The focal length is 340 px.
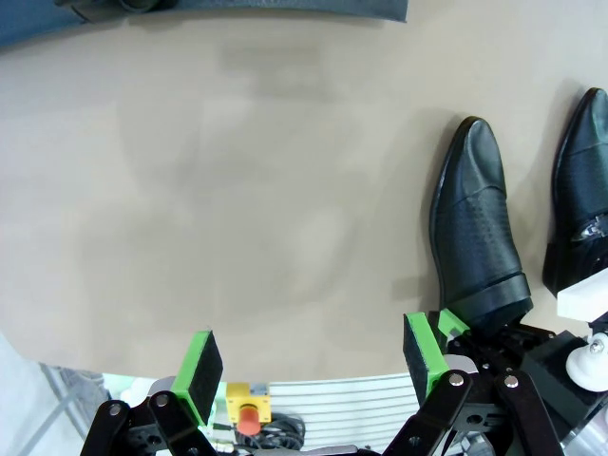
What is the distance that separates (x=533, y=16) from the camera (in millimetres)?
256

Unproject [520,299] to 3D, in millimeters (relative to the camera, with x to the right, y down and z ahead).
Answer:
(188, 58, 258)

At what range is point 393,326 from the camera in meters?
0.382

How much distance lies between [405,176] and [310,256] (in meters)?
0.120

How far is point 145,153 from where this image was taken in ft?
0.907

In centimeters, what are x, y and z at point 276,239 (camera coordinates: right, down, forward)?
(-2.7, 0.6, 32.3)

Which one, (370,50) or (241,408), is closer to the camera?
(370,50)

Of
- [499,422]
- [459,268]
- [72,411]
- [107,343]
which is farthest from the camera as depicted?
[72,411]

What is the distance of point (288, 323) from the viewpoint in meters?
0.362

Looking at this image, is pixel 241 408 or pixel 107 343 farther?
pixel 241 408

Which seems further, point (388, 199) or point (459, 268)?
point (388, 199)

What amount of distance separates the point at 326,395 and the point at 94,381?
1581 mm

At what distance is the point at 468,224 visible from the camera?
0.917ft

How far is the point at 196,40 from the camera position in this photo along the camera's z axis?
245 mm

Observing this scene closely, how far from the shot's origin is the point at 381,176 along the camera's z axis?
1.016 feet

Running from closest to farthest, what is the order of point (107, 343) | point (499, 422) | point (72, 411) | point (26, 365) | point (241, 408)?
1. point (499, 422)
2. point (107, 343)
3. point (241, 408)
4. point (26, 365)
5. point (72, 411)

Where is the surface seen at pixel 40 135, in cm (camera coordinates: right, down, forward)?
(-25.6, -9.5, 25.2)

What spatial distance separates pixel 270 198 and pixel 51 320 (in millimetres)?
312

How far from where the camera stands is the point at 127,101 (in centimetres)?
25.6

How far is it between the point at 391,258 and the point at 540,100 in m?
0.244

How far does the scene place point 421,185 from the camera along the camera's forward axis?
0.318 metres

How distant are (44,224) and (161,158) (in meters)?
0.158
